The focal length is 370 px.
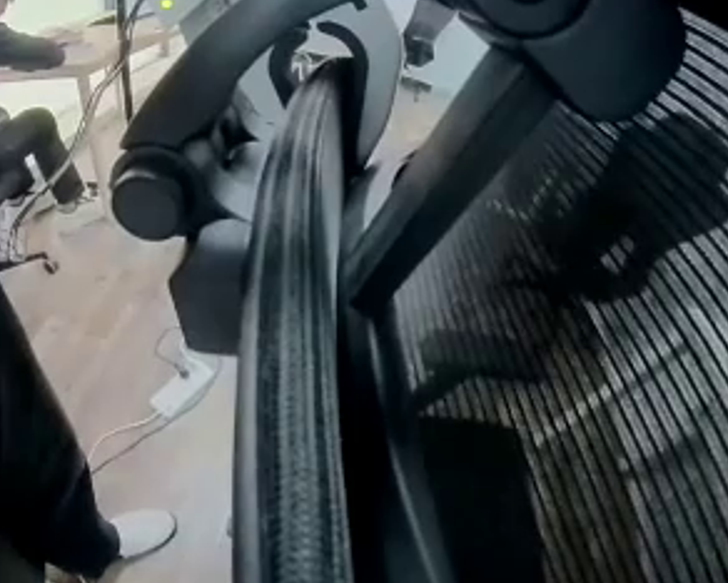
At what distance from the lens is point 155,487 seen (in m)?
0.87

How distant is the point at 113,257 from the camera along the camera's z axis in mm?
1506

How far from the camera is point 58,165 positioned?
4.405ft

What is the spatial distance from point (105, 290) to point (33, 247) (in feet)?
1.82

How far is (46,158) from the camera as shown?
128.4 centimetres

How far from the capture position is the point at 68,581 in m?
0.61

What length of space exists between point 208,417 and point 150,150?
107.4 cm

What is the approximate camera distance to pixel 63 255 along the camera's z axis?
146.1cm

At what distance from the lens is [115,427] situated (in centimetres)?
97.1

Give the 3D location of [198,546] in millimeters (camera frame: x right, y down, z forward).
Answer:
(-443, 648, 770)

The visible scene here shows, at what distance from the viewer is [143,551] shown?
2.309 feet

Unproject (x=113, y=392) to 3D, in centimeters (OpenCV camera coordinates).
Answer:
(-82.4, 28.4, 105.5)

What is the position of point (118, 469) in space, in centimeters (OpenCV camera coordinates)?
(-72.5, 47.6, 87.5)

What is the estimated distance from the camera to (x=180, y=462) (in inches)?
37.09
